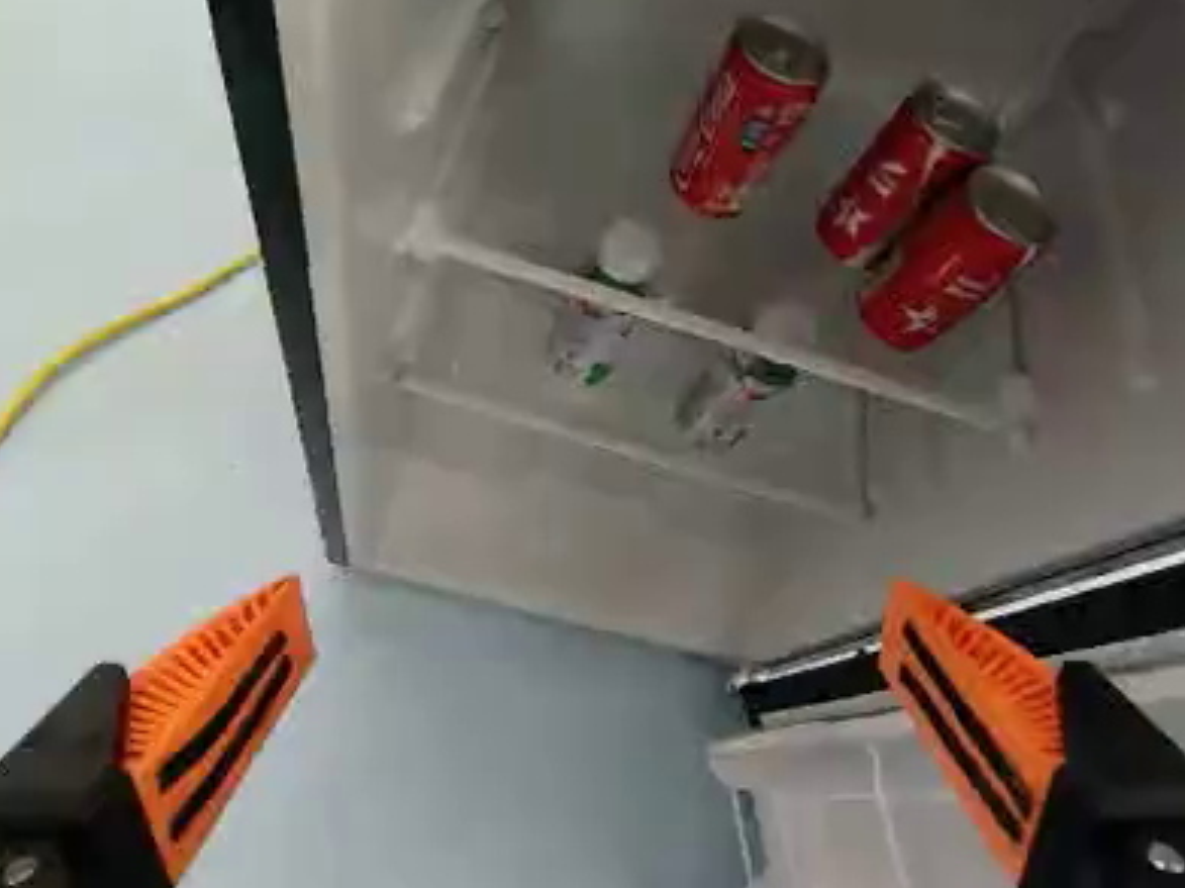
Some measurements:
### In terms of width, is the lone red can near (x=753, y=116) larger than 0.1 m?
no

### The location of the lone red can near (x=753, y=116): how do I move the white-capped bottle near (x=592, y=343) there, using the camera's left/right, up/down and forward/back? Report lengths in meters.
0.088 m to the right, 0.102 m up, 0.151 m back

